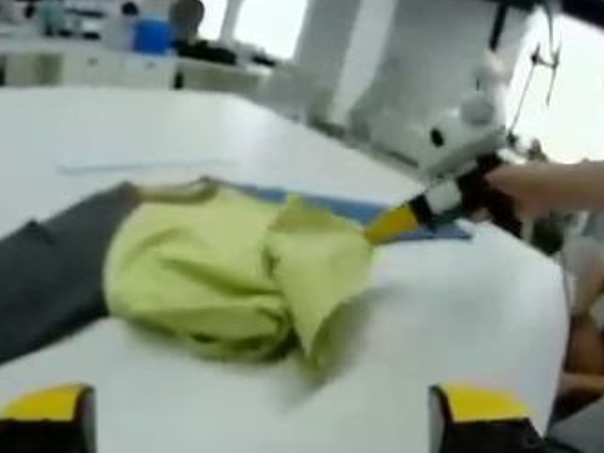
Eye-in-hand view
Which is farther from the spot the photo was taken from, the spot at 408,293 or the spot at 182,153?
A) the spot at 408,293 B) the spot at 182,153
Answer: B
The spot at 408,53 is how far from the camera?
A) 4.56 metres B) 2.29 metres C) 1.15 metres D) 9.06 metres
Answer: A
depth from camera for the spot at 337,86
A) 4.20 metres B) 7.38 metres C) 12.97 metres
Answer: A
